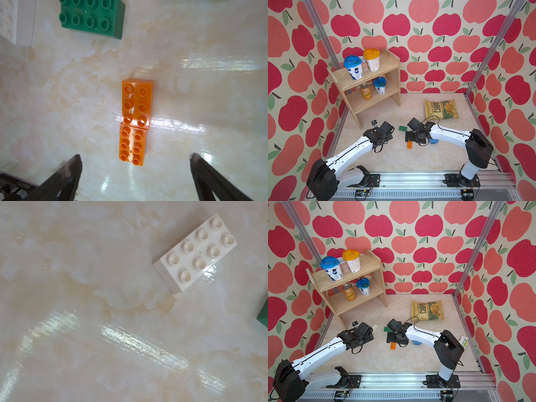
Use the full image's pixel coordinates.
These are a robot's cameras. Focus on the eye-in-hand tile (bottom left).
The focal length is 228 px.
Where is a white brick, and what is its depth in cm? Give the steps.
Pixel: (195, 254)
Opposite edges: (164, 280), (227, 228)
Span in the image = √((227 - 164)² + (280 - 228)²) = 82 px
Real span ≈ 6.7 cm
Distance = focal length × real span / span in the image = 228 × 6.7 / 82 = 18.6 cm
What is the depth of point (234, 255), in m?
0.213
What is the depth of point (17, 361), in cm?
18.3
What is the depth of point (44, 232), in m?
0.191
